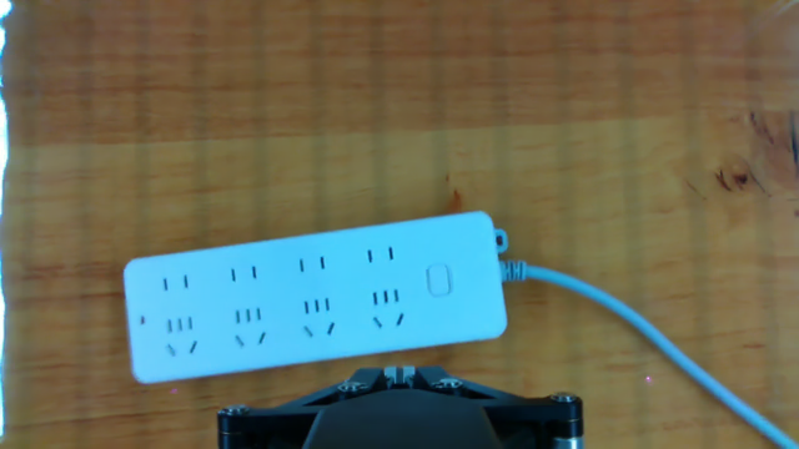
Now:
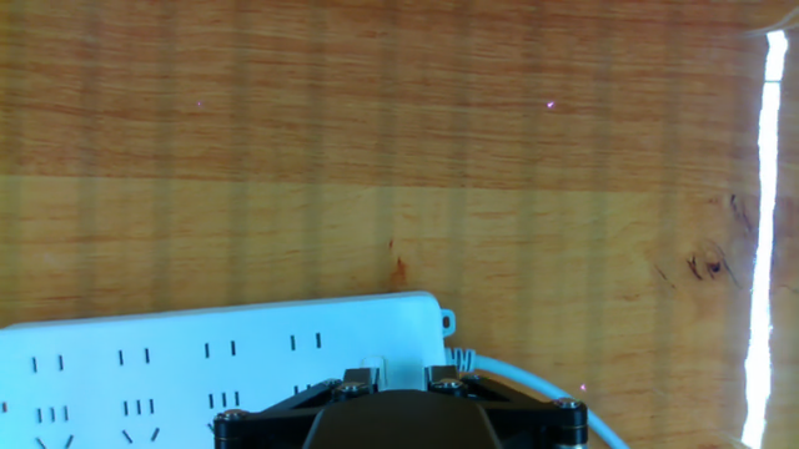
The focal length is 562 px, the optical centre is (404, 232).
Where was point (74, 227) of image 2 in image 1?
[191, 181]
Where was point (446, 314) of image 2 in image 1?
[499, 234]
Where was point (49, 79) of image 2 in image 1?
[168, 65]
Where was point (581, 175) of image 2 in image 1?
[610, 106]
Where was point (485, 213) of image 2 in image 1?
[527, 146]
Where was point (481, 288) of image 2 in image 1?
[528, 211]
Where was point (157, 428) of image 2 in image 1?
[264, 332]
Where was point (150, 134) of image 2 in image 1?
[247, 102]
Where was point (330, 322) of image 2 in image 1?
[400, 239]
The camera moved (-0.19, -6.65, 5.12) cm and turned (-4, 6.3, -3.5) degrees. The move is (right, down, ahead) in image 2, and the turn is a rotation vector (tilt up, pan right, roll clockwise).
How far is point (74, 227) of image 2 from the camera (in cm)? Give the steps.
In image 1: (191, 181)
Lens distortion: small
Corrected for the turn = (191, 181) rotated by (4, -6.3, 3.5) degrees = (119, 122)
Shift in y = 122 - 227 = -105 px
Pixels from centre = 122 - 232 = -110 px
Depth = (focal length * move down - pixels from centre * move ahead) / shift = (562 * (-6.65) - (-110) * 5.12) / (-105) = (-3737.3 - (-563.2)) / (-105) = -3174.1 / (-105) = 30.2 cm
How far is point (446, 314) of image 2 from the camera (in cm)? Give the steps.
In image 1: (499, 234)
Lens distortion: small
Corrected for the turn = (499, 234) rotated by (4, -6.3, 3.5) degrees = (437, 199)
Shift in y = 199 - 314 = -115 px
Pixels from centre = 199 - 232 = -33 px
Depth = (focal length * move down - pixels from centre * move ahead) / shift = (562 * (-6.65) - (-33) * 5.12) / (-115) = (-3737.3 - (-168.96)) / (-115) = -3568.34 / (-115) = 31.0 cm
